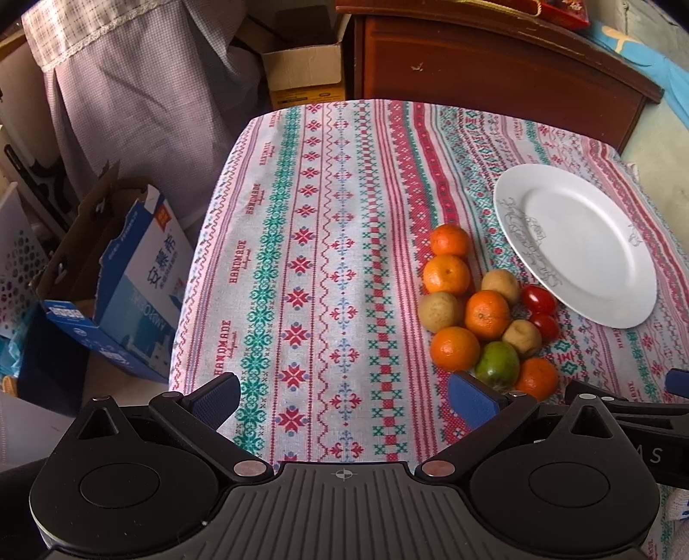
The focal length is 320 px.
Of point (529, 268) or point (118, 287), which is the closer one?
point (529, 268)

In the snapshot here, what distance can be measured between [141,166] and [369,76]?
0.372 m

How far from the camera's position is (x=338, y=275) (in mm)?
233

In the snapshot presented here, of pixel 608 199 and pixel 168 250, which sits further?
pixel 168 250

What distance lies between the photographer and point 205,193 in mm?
503

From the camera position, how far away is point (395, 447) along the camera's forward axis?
0.555 feet

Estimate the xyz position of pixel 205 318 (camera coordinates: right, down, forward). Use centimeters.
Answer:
(-9.9, 1.5, 21.2)

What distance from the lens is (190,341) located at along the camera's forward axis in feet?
0.663

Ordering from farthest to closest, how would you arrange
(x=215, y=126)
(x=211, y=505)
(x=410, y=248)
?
(x=215, y=126), (x=410, y=248), (x=211, y=505)

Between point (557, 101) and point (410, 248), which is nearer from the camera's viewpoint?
point (410, 248)

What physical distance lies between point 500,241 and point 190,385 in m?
0.263

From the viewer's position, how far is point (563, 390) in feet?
0.600

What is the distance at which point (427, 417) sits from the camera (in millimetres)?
180

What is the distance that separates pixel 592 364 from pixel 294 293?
0.236 meters

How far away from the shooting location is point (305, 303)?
0.730 feet

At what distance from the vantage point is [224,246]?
0.245 meters

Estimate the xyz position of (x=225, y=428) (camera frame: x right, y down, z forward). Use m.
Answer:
(-0.072, 0.078, 0.172)

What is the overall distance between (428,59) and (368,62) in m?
0.072

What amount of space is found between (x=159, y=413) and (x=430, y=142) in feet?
1.166

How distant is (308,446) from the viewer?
0.553ft

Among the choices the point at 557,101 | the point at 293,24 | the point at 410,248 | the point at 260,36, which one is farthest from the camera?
the point at 293,24

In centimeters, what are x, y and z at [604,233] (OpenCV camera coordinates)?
(27.8, -6.9, 25.8)

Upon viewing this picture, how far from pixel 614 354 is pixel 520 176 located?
0.200m
